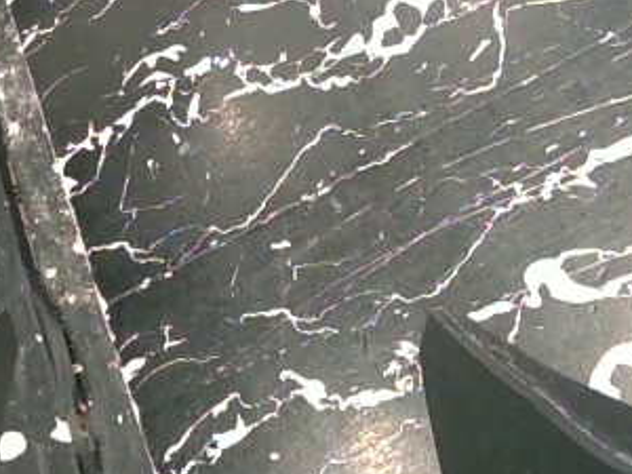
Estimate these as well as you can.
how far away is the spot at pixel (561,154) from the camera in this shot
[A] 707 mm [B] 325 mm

[B] 325 mm

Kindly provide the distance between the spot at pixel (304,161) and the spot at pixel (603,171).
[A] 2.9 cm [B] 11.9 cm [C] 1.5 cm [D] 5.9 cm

[B] 11.9 cm

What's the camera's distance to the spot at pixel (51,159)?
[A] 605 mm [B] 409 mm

[B] 409 mm

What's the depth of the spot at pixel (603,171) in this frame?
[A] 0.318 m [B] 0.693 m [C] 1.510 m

[A] 0.318 m

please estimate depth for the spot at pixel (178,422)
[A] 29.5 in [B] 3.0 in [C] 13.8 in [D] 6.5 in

[C] 13.8 in

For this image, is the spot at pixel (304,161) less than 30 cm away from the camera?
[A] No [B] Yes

[A] No

